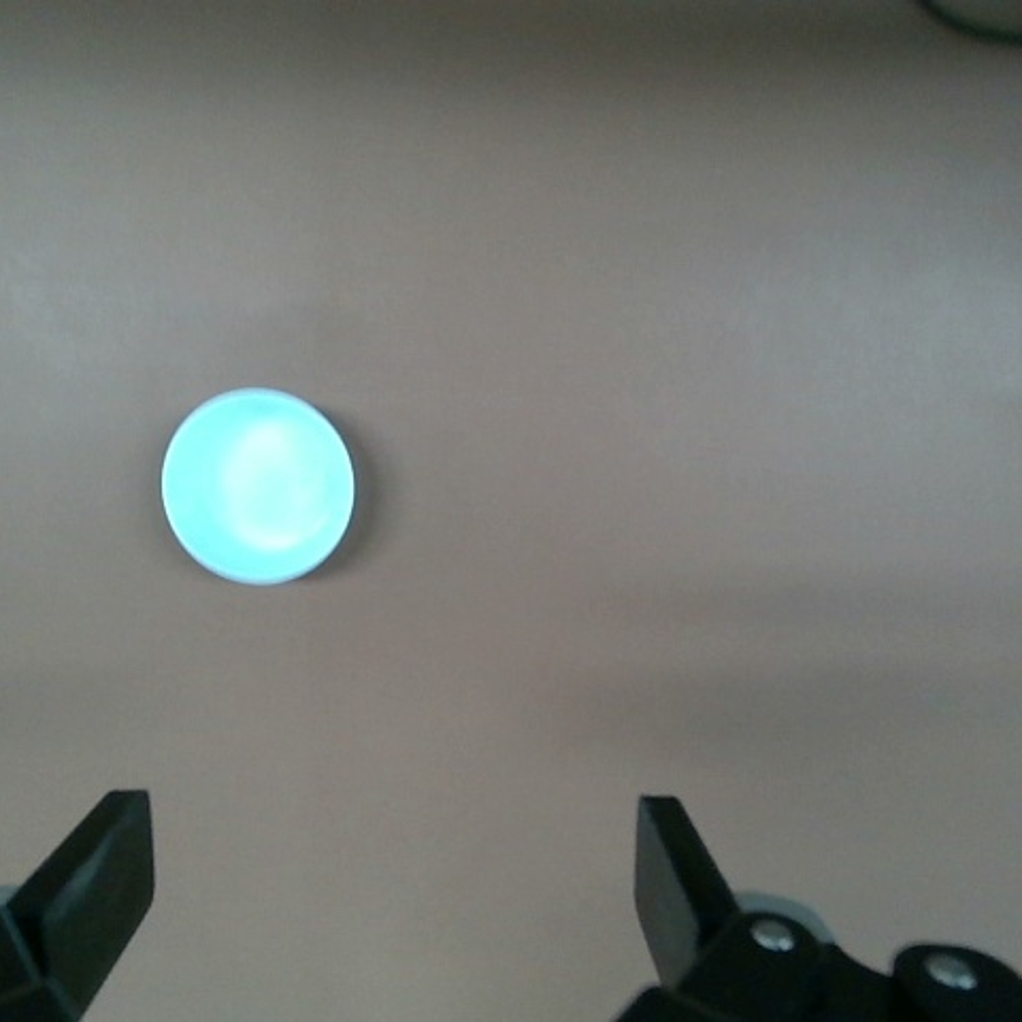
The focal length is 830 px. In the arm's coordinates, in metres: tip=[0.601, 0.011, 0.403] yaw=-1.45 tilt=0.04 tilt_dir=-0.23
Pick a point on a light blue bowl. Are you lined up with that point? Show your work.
Light blue bowl: at (260, 488)
Where the gripper would land: (427, 554)
Error right in the picture ≈ -0.111 m
Error up in the picture ≈ 0.047 m
Picture right, in the arm's axes = (cos(yaw), sin(yaw)) = (cos(-1.45), sin(-1.45)) = (0.121, -0.993)
Picture up, in the arm's axes = (-sin(yaw), cos(yaw)) = (0.993, 0.121)
Move = error right × picture right + error up × picture up = -0.111 × (0.121, -0.993) + 0.047 × (0.993, 0.121) = (0.033, 0.116) m
Target = tip + move = (0.601, 0.011) + (0.033, 0.116) = (0.634, 0.127) m
Length of the move = √(0.033² + 0.116²) = 0.121 m
Lined up (within 0.02 m)? 0.121 ≥ 0.02, so no
